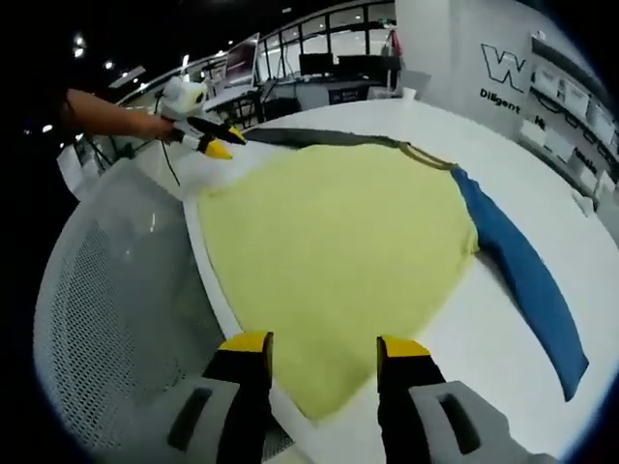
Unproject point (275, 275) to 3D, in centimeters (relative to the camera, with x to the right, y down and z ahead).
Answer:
(-4.6, 3.4, 20.1)

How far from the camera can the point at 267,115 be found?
2.410 m

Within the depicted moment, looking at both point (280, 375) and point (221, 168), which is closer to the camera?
point (280, 375)

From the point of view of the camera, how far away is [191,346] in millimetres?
147

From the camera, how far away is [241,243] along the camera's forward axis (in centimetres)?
23.5

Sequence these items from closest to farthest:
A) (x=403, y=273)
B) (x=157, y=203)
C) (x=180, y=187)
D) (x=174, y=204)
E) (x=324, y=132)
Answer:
1. (x=403, y=273)
2. (x=157, y=203)
3. (x=174, y=204)
4. (x=180, y=187)
5. (x=324, y=132)

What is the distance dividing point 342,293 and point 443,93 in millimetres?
2753

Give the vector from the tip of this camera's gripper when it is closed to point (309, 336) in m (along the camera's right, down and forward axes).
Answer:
(-0.020, 0.024, 0.031)

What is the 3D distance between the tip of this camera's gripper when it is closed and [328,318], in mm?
43

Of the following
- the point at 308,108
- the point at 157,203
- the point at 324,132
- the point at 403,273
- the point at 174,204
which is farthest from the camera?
the point at 308,108

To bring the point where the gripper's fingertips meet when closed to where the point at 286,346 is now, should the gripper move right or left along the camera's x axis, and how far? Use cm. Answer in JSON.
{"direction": "left", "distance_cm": 4.0}

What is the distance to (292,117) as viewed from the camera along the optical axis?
611mm

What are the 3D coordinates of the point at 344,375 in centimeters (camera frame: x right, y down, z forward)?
(1.9, 10.4, 13.5)

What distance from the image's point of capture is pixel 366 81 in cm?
182.9

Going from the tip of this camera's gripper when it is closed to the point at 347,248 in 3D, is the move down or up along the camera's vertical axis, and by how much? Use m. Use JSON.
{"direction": "up", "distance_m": 0.048}

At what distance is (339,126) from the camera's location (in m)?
0.495

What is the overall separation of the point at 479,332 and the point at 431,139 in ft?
1.571

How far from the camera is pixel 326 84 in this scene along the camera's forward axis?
168.9cm

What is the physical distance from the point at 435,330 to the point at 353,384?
85 millimetres

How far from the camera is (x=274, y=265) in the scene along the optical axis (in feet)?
0.690

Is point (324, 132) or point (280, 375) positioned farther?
point (324, 132)

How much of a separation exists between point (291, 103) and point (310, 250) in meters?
2.701

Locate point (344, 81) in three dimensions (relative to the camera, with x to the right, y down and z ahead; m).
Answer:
(0.264, -1.782, 1.745)

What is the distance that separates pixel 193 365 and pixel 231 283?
96 millimetres

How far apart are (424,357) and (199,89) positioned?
1.436ft

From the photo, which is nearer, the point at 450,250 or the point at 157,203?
the point at 450,250

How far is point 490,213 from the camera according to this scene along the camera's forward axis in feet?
0.766
